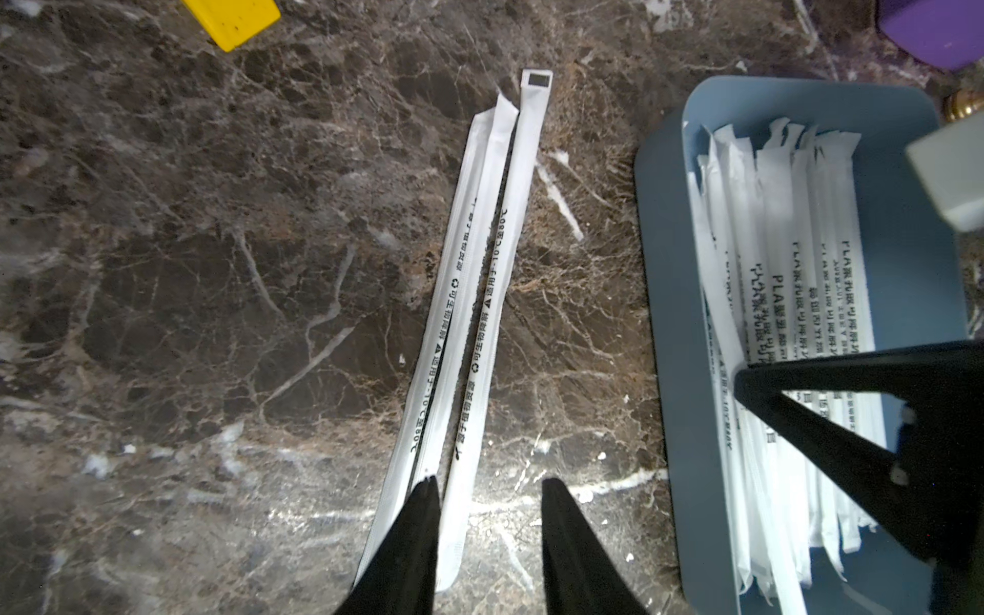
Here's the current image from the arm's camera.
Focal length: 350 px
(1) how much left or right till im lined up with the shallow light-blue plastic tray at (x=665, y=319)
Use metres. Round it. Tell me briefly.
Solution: 0.09 metres to the right.
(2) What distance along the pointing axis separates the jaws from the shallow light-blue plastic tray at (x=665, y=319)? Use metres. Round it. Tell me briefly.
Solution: Close to 0.09 metres.
